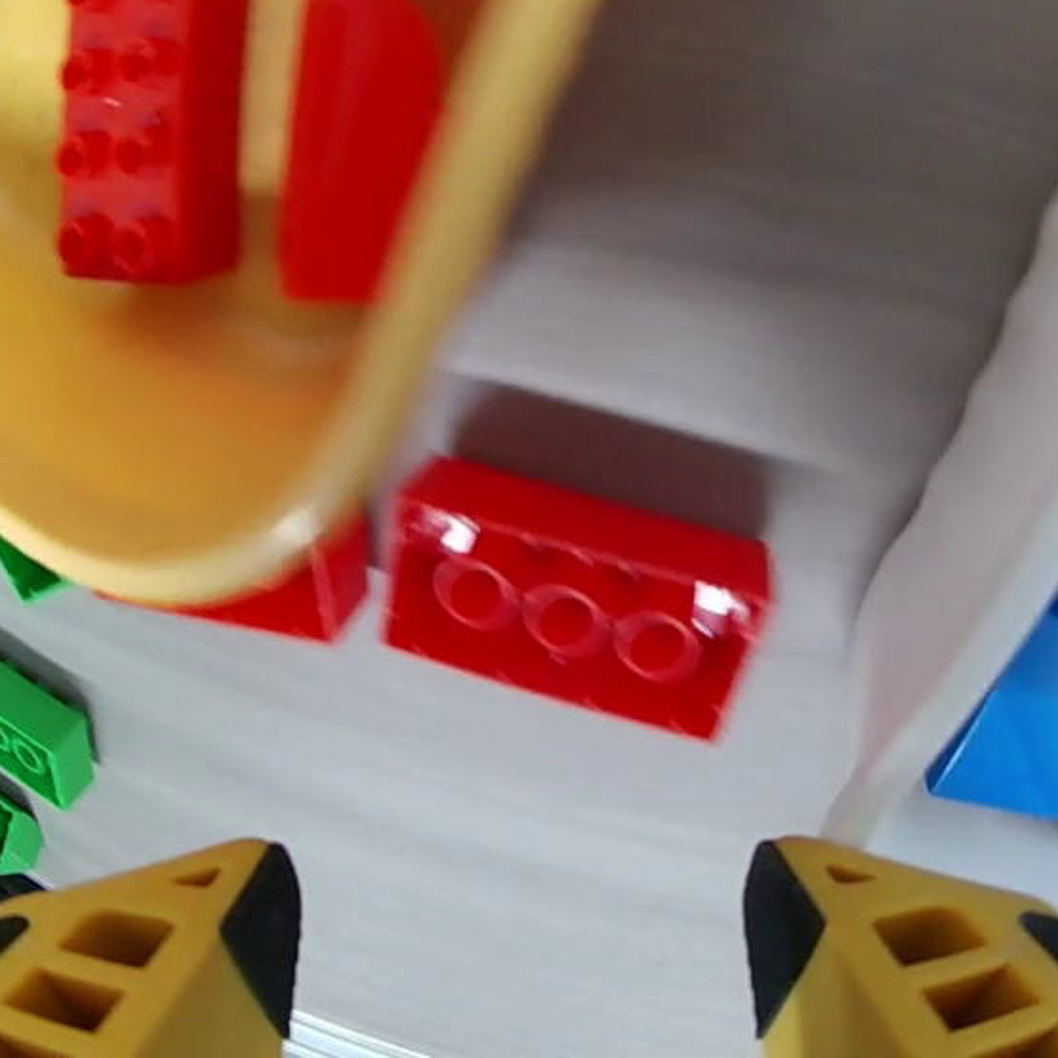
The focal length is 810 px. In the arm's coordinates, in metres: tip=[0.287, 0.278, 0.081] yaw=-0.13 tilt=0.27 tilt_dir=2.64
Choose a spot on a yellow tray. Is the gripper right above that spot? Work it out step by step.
Yellow tray: at (162, 445)
Spot straight below the gripper: (621, 675)
Offset right in the image ≈ -0.071 m
Offset up in the image ≈ 0.042 m
Image right, in the arm's axes = (cos(yaw), sin(yaw)) = (cos(-0.13), sin(-0.13)) = (0.992, -0.130)
Image up, in the arm's axes = (-sin(yaw), cos(yaw)) = (0.130, 0.992)
Move = offset right · image right + offset up · image up = -0.071 · (0.992, -0.130) + 0.042 · (0.130, 0.992) = (-0.065, 0.051) m
Target = tip + move = (0.287, 0.278) + (-0.065, 0.051) = (0.222, 0.329) m
Distance to move = √((-0.065)² + 0.051²) = 0.083 m
Lined up (within 0.02 m)? 0.083 ≥ 0.02, so no
